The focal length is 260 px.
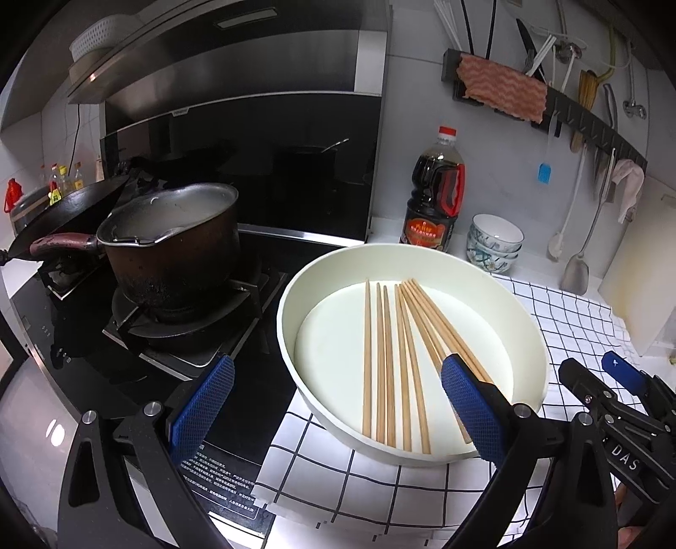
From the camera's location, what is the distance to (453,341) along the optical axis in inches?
11.24

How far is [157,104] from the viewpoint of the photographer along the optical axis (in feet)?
1.340

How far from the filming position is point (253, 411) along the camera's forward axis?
0.226m

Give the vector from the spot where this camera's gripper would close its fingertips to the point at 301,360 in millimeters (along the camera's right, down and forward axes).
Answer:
(-38, 45, 124)

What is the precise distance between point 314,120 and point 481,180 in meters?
0.362

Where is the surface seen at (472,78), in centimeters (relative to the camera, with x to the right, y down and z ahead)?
(21.2, -32.3, 27.2)

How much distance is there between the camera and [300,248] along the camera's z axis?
502mm

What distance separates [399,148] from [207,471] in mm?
595

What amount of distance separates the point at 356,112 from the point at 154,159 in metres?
0.537

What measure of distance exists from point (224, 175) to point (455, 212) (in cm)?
47.9

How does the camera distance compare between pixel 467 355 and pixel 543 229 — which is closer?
pixel 467 355

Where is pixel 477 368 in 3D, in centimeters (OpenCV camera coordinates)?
(16.0, 9.9, 25.6)

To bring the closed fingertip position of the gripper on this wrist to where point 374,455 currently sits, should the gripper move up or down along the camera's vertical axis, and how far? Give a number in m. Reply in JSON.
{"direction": "down", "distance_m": 0.095}

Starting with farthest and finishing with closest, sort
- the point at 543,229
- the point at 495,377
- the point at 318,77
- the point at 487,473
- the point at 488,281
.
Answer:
1. the point at 543,229
2. the point at 318,77
3. the point at 488,281
4. the point at 495,377
5. the point at 487,473

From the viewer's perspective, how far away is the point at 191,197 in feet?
1.101

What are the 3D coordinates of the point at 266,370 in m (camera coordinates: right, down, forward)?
(-0.080, 0.098, 0.269)

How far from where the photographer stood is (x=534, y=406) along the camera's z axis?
16.2 cm

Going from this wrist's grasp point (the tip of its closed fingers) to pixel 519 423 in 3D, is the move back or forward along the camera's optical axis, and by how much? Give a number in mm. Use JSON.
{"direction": "back", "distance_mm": 74}

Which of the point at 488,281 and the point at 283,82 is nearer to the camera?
the point at 488,281

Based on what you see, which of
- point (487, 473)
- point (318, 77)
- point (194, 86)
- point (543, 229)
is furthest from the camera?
point (543, 229)

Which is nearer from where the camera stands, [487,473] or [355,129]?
[487,473]

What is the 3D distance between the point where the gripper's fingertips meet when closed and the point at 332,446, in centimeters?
12.5

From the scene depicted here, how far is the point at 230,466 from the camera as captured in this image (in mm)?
174

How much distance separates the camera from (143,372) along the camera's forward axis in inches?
9.27

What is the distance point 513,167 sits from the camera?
1.378 ft

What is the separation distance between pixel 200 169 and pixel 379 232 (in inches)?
17.38

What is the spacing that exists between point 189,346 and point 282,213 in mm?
340
